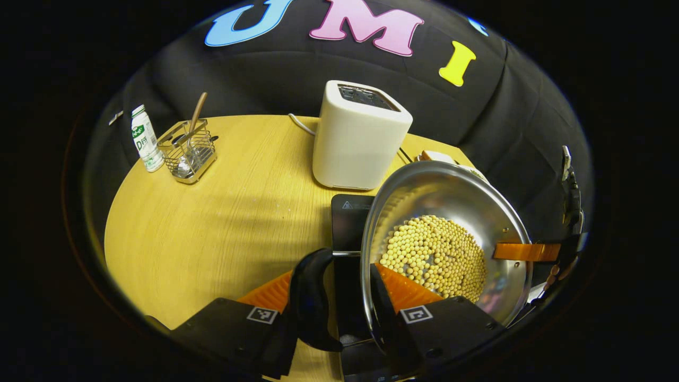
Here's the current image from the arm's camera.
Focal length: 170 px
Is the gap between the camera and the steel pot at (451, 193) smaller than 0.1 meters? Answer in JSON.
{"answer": false}
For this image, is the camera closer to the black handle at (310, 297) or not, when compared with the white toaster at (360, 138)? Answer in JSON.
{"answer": true}
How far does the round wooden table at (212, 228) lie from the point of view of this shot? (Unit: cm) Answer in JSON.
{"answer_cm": 20.2}
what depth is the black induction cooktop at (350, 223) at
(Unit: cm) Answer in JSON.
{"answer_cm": 20.2}
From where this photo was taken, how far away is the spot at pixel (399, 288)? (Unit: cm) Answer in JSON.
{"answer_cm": 9.2}
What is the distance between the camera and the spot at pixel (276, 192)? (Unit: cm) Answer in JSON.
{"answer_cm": 28.0}
